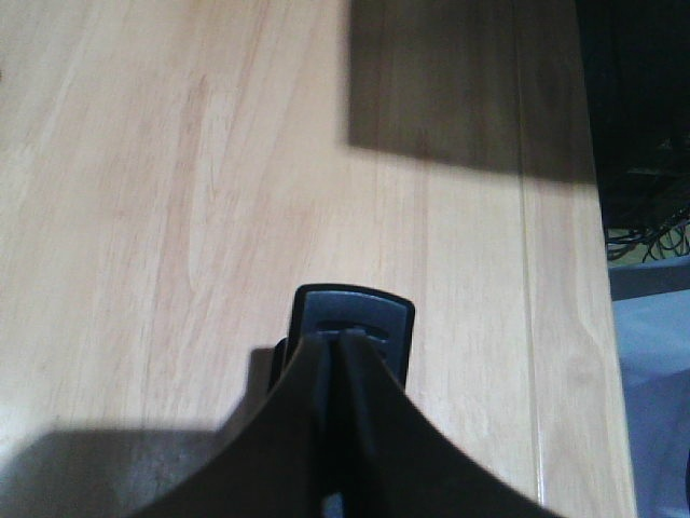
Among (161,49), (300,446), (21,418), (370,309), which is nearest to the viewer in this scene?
(300,446)

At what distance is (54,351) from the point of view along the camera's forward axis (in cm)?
20.6

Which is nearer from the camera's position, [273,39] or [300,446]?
[300,446]

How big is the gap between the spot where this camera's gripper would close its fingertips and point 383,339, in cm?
1.9

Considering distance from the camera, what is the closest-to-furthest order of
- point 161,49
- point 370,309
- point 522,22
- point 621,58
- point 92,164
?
point 370,309 < point 92,164 < point 161,49 < point 522,22 < point 621,58

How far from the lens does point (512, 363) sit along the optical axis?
0.227 meters

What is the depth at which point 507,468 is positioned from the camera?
0.210m

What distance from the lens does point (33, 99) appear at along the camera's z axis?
249mm

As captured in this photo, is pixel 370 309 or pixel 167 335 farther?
pixel 167 335

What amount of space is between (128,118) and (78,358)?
0.364 feet

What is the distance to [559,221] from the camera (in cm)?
25.8

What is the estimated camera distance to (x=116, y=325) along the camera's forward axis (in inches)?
8.30

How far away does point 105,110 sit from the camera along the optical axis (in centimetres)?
25.0

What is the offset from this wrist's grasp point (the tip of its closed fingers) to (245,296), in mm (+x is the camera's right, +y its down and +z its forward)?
(-35, -7, 101)

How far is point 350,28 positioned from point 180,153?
0.119m

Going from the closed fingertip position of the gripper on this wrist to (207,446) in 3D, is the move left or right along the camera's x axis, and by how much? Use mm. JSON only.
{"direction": "left", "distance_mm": 45}

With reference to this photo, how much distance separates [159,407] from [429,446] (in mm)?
152

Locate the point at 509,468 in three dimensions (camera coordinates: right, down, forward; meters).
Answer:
(0.070, 0.089, 0.210)

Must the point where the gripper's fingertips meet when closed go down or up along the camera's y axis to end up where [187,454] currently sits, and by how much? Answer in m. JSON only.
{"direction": "down", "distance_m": 0.048}

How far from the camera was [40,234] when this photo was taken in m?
0.223

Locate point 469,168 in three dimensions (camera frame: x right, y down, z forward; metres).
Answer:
(0.069, -0.035, 0.263)

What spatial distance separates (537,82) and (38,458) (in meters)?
0.288

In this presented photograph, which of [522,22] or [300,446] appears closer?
[300,446]

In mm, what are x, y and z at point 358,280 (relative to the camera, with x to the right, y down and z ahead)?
(12, 18, 232)

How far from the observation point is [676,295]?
508 mm

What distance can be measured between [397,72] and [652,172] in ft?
2.472

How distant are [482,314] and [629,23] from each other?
1.484 feet
